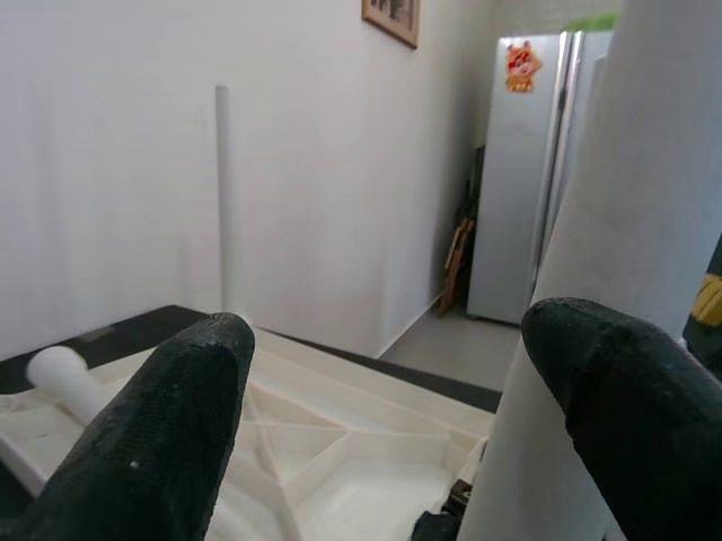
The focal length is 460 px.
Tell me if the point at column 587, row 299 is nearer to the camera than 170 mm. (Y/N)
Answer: Y.
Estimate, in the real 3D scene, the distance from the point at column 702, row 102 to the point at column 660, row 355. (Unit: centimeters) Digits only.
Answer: 5.6
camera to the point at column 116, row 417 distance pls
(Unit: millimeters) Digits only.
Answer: 63
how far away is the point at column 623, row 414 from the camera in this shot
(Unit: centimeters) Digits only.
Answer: 7.0
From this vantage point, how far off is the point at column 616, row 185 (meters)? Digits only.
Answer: 0.102
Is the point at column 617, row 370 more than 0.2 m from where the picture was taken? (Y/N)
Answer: N.
